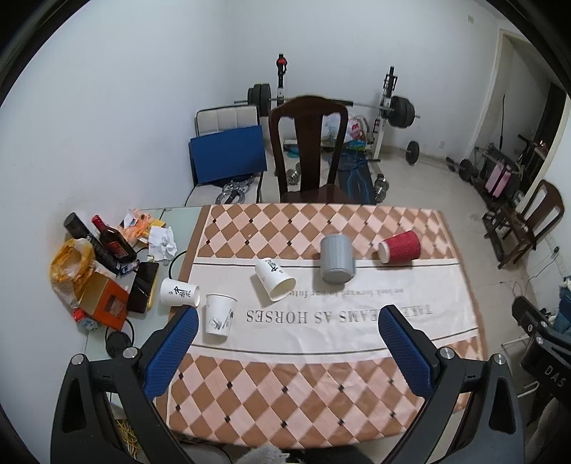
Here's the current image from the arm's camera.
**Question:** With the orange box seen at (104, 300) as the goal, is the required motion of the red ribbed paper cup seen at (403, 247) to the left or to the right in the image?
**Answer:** left

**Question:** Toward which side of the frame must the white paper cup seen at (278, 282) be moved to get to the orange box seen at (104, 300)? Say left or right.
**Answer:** left

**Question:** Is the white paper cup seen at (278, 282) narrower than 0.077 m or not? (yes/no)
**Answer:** yes

